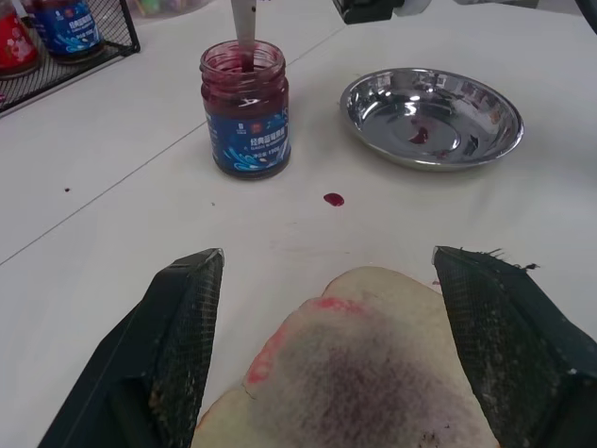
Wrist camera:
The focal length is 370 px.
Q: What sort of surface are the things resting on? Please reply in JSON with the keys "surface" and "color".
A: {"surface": "tabletop", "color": "white"}
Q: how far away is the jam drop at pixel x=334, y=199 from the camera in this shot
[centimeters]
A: 26.5
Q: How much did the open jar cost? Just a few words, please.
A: Can't tell from the photo.
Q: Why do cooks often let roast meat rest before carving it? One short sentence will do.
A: Resting helps the meat hold on to its juices when it's cut.
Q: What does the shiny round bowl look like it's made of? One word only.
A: Metal
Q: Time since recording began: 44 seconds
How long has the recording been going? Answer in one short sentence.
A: It has been going for 44 seconds.
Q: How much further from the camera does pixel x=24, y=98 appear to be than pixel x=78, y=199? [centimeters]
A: 8.6
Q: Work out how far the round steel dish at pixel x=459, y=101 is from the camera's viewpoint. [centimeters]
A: 32.8
